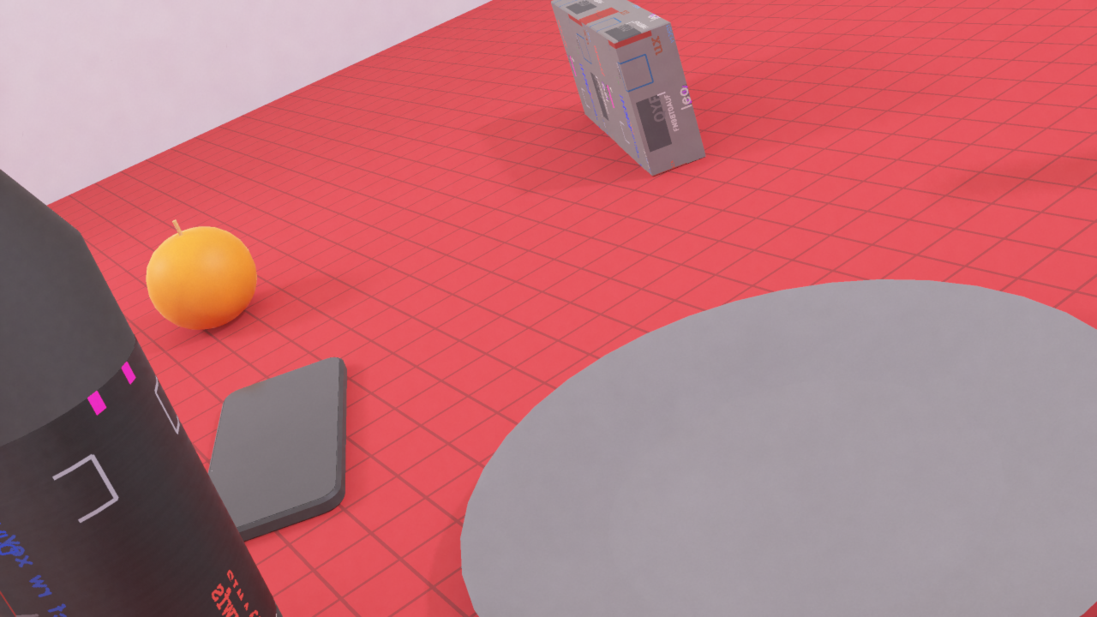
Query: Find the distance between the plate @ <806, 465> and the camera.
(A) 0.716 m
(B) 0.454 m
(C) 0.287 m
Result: B
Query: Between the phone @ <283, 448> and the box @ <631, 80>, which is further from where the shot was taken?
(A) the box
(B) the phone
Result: A
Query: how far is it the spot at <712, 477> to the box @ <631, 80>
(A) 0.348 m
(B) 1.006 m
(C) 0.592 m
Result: A
